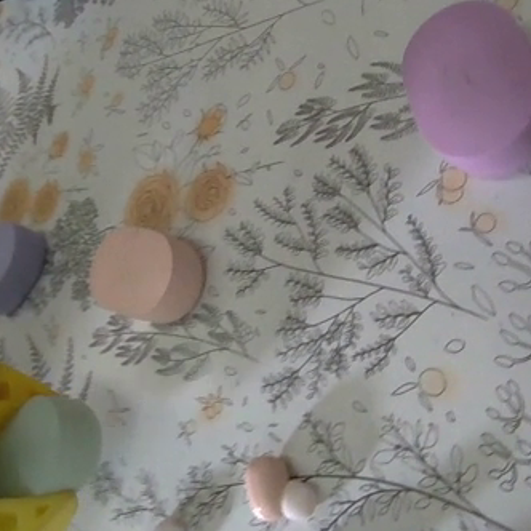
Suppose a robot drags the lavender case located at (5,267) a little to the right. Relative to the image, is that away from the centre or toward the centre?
toward the centre
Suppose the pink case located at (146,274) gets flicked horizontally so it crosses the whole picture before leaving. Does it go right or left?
right
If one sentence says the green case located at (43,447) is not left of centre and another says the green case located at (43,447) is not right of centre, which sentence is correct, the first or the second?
the second
